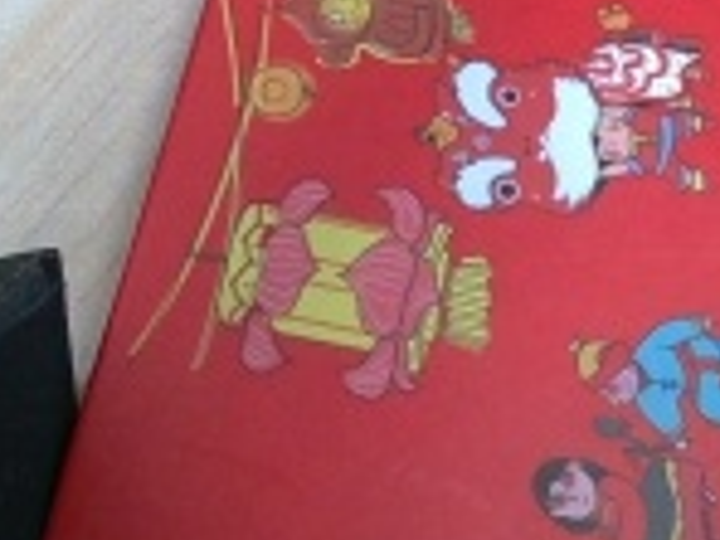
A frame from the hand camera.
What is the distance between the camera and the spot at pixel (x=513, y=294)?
9 centimetres
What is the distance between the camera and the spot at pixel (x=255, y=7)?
10 centimetres
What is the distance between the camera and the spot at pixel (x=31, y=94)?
12 centimetres
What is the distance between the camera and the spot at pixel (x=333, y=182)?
10 centimetres
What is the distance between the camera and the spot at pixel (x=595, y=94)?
10 centimetres
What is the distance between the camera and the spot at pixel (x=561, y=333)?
9 centimetres
